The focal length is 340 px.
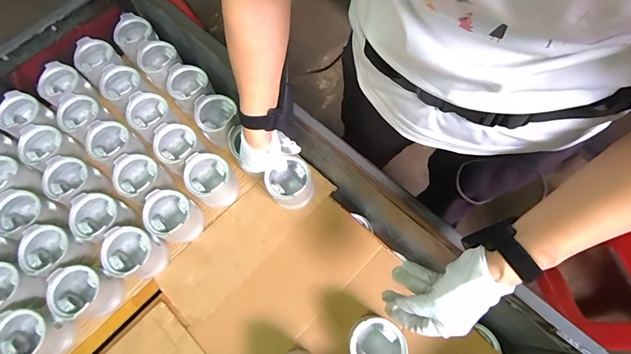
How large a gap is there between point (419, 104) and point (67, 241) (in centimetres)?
62.9

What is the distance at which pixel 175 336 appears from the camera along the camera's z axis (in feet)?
1.982

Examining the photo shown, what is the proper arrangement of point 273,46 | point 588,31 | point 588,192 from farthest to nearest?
point 273,46 → point 588,192 → point 588,31

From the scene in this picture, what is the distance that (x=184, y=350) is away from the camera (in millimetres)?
595

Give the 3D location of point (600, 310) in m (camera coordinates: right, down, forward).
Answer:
(0.856, 0.402, 1.013)

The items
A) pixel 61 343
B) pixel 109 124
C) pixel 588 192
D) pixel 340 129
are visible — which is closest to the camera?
pixel 588 192

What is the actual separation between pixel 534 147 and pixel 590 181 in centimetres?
7.8

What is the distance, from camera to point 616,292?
100.7 centimetres

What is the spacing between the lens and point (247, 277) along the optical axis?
0.631m

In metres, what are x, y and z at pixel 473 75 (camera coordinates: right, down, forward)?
(0.130, -0.083, 0.277)

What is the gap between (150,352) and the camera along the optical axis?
1.954 feet

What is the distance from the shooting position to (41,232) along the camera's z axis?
1.957 ft

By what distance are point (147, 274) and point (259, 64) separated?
44.2cm

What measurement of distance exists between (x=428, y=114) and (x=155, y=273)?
55.1cm

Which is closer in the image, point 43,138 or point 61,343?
point 61,343

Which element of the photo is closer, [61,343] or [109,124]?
[61,343]

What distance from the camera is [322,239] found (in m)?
0.660

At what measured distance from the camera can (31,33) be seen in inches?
26.48

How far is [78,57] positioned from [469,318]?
0.879 meters

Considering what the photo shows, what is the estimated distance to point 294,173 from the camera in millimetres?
671

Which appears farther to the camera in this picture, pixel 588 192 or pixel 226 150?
pixel 226 150

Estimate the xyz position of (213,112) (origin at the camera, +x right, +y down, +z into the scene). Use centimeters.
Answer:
(-21.7, -13.8, 71.6)
